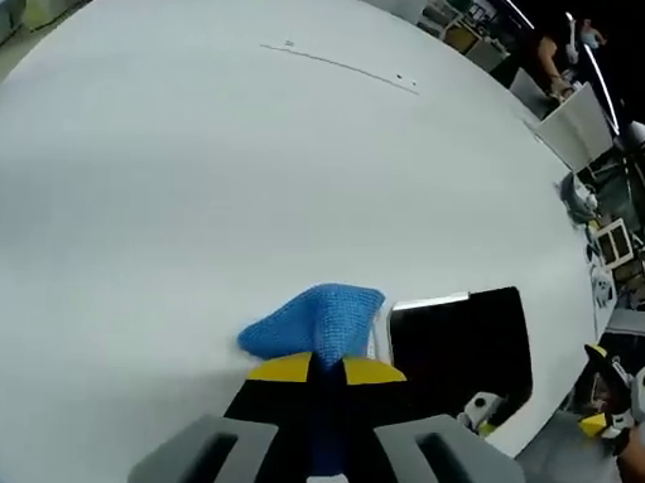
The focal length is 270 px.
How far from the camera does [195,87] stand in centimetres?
22.9

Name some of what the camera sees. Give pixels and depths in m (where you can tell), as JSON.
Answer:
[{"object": "cloth", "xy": [318, 317], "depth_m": 0.126}, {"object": "mirror", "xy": [461, 342]}, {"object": "table", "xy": [221, 163], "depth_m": 0.202}]

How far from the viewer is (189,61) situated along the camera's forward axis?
0.807 ft

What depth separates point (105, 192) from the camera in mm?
156

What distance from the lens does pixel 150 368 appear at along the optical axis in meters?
0.13

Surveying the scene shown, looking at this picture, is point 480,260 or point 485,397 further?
point 480,260

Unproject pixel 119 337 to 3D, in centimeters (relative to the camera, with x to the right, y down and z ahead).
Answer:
(-13.0, 6.1, 12.7)

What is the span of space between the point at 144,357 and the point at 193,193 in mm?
123

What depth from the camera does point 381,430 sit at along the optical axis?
0.06m

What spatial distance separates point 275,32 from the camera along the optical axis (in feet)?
1.12

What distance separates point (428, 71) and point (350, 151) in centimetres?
44.6

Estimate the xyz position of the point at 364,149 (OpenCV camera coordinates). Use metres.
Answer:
(0.044, -0.097, 0.270)

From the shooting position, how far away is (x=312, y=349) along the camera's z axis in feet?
0.40

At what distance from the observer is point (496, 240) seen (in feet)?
1.01

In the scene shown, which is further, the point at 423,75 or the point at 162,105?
the point at 423,75

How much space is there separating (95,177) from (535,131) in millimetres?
1290

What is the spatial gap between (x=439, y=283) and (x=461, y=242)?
0.07 metres

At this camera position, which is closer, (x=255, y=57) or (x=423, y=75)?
(x=255, y=57)
